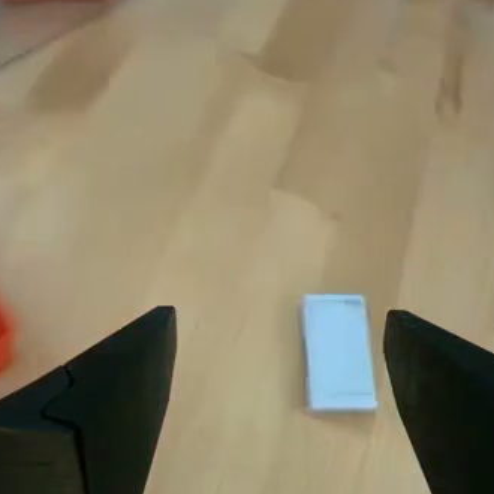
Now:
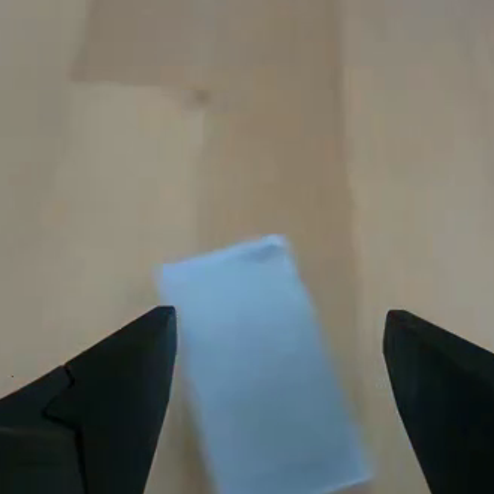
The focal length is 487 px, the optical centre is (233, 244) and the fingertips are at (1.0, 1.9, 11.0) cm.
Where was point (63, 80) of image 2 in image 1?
[266, 188]
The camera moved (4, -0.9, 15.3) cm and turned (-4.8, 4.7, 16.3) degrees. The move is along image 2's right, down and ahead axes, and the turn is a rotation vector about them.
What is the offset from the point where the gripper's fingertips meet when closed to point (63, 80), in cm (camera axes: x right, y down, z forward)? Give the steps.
In image 1: (266, 188)
Lens distortion: small
Without the rotation = (266, 188) rotated by (4.8, -4.7, -16.3) degrees = (204, 145)
Disparity in x = 204 − 63 = 141 px
Pixels from centre = 204 − 233 = -29 px
Depth = (focal length × move right − pixels from centre × move ahead) / disparity = (487 × 4 − (-29) × 15.3) / 141 = (1948 − (-443.7)) / 141 = 2391.7 / 141 = 17.0 cm
Right of the camera = (x − centre x) × depth / focal length = (63 − 233) × 17.0 / 487 = -5.9 cm
Down from the camera = (y − centre y) × depth / focal length = (80 − 244) × 17.0 / 487 = -5.7 cm
Offset = (right, down, depth) − fingertips = (-5.9, -5.7, 17.0) − (1.0, 1.9, 11.0) = (-6.9, -7.6, 6.0) cm
If I closed now, would that point be between the fingertips? no
